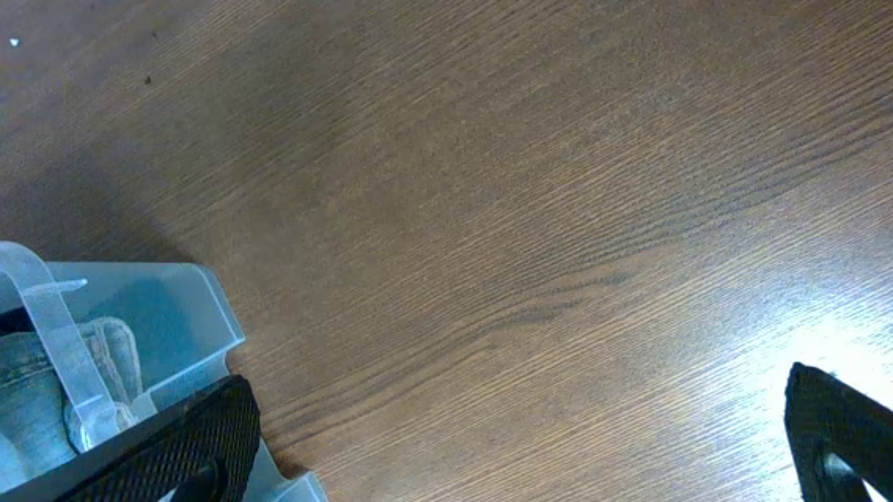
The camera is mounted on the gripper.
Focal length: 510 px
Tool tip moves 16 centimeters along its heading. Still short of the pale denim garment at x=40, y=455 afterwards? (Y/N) N
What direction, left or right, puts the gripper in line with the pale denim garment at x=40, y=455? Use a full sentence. In this image, the pale denim garment at x=40, y=455 sits on the gripper's left.
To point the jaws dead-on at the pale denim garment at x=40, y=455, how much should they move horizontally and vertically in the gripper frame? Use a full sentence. In the tool frame, pointing the fingers straight at the pale denim garment at x=40, y=455 calls for a shift of 22.0 centimeters to the left and 13.3 centimeters down.
